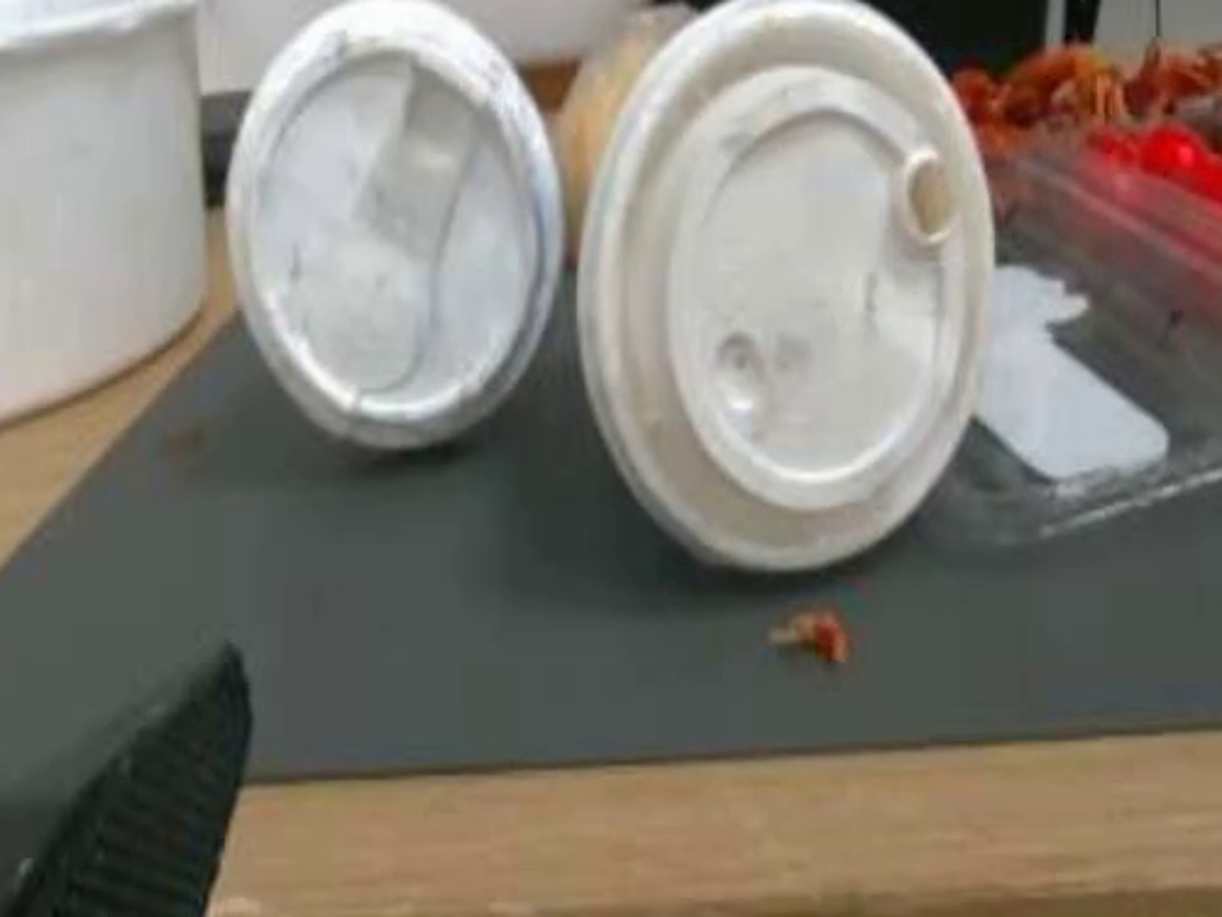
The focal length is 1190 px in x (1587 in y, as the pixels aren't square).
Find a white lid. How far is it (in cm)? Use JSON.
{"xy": [394, 191], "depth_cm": 29.8}
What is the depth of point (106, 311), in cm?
39.6
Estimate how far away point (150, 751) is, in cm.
9.7
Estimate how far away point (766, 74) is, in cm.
23.2
